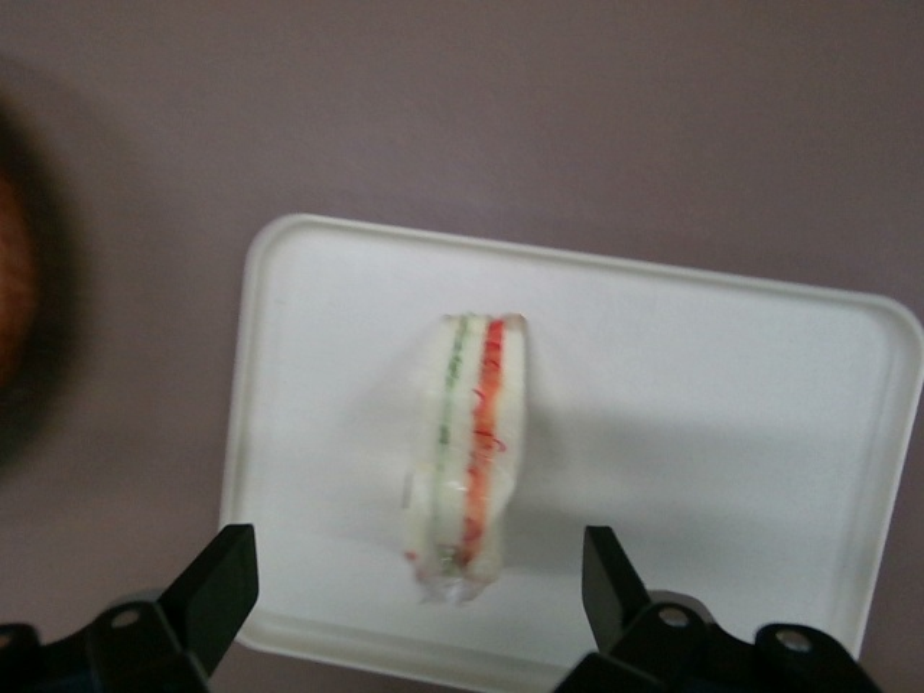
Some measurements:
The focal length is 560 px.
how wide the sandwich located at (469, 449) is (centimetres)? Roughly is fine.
5
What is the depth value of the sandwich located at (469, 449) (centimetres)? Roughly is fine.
26
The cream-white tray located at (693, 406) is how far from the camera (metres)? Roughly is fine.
0.32
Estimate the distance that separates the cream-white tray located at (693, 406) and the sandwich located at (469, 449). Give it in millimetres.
142
